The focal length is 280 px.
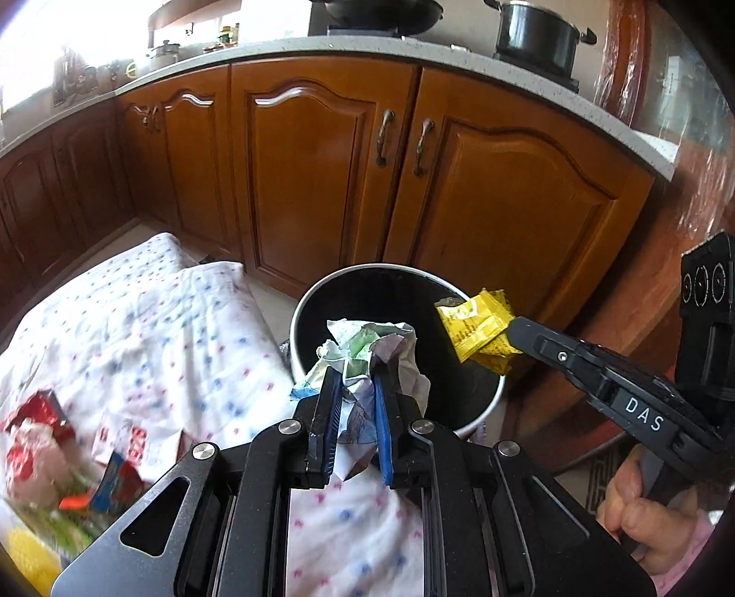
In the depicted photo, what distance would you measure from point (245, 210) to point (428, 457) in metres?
0.796

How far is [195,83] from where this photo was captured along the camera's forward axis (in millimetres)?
509

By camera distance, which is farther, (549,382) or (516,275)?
(549,382)

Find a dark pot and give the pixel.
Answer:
(535,32)

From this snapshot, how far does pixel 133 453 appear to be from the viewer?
13.3cm

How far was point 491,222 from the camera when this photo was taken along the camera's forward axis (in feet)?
1.498

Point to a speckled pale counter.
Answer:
(275,50)

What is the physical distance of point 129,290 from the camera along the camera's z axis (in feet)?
1.120

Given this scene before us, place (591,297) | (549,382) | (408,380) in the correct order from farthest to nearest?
(549,382) > (591,297) > (408,380)

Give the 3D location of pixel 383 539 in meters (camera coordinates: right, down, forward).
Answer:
(0.020, 0.162, 0.142)

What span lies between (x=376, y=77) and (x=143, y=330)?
1.657 feet

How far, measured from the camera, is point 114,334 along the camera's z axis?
0.223 meters

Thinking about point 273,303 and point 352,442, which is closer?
point 352,442

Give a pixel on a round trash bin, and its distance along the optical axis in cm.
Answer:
(299, 321), 23.7 cm

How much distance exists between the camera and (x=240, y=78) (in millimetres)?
462

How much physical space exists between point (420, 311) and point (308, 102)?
17.94 inches

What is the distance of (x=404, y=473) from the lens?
6.3cm

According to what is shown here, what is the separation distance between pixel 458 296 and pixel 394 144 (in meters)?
0.310

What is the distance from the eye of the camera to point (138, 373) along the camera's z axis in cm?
20.3

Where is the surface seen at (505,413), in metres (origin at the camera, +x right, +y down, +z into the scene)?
(0.445, 0.330, 0.704)
